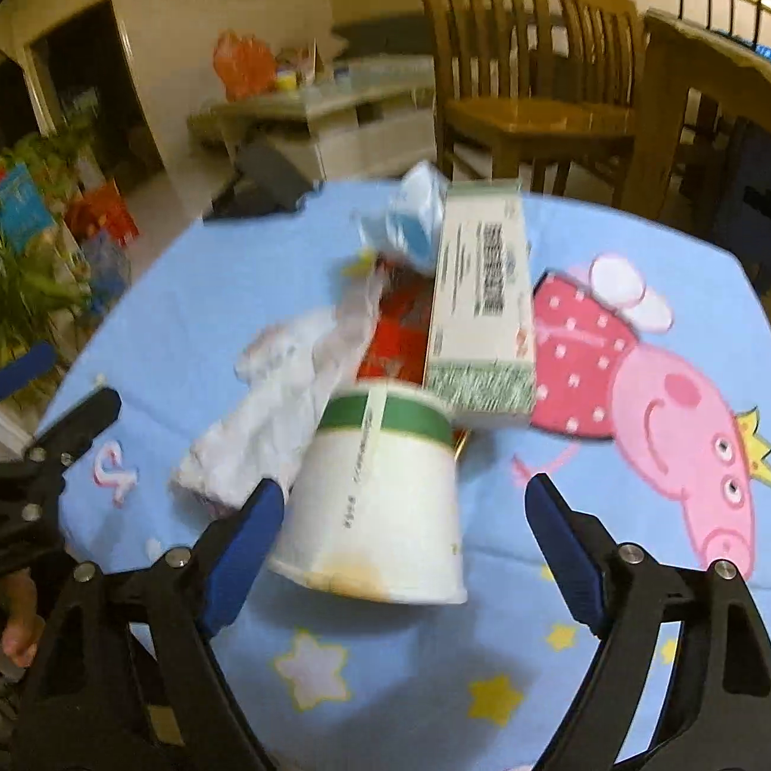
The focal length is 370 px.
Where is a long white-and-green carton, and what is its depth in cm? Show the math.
Position in the image: (481, 309)
Opposite edges: (432, 305), (531, 305)
Size in pixels = 531 - 432 = 99 px
Real size ≈ 4.7 cm
Distance = focal length * real size / size in pixels = 370 * 4.7 / 99 = 17.6 cm
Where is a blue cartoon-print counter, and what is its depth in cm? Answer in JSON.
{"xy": [528, 650], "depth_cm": 11.7}
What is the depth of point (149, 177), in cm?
222.8
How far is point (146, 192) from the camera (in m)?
1.948
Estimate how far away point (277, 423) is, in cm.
17.8
